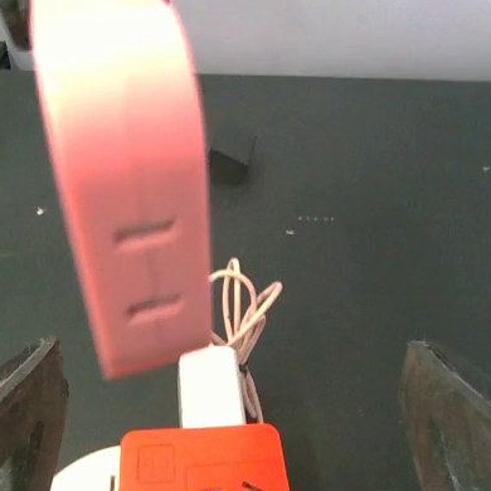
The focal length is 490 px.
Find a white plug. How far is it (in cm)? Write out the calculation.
Position in the image: (209, 390)
Edges: (179, 388), (239, 384)
Size in pixels = sqrt((239 - 179)**2 + (388 - 384)**2) = 60 px
True size ~ 2.6 cm
Distance = focal length * true size / size in pixels = 490 * 2.6 / 60 = 21.2 cm
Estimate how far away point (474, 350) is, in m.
0.319
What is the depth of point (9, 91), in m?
0.541
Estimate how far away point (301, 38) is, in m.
0.659
